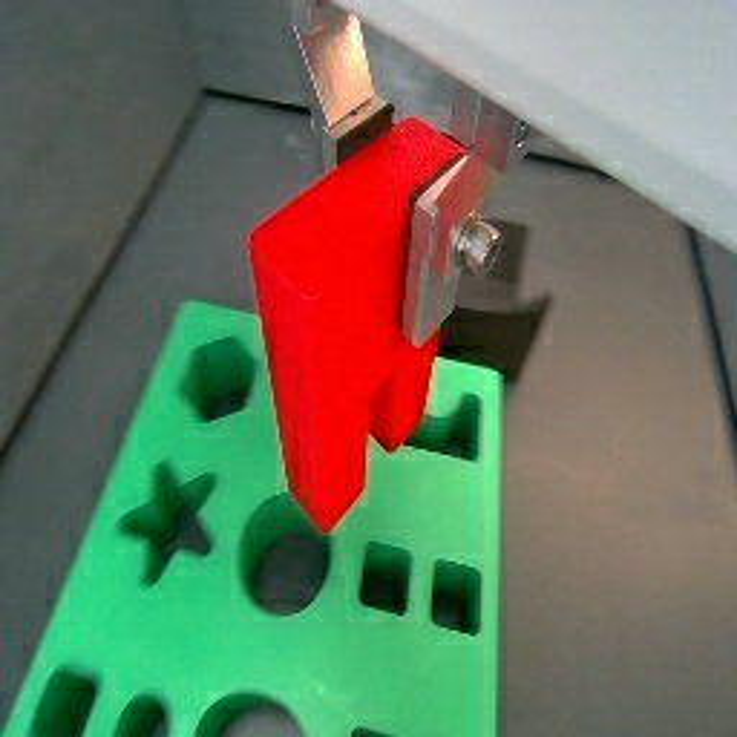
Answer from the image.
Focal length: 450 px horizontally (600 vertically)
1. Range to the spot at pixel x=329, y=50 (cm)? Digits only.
11.9
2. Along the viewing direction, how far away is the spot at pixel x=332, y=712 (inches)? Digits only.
8.5
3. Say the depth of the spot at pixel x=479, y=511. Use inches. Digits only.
10.3
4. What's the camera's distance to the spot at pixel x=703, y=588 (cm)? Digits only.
29.4
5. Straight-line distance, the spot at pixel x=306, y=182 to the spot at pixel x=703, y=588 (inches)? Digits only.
16.2
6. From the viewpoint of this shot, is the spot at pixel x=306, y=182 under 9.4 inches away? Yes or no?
No
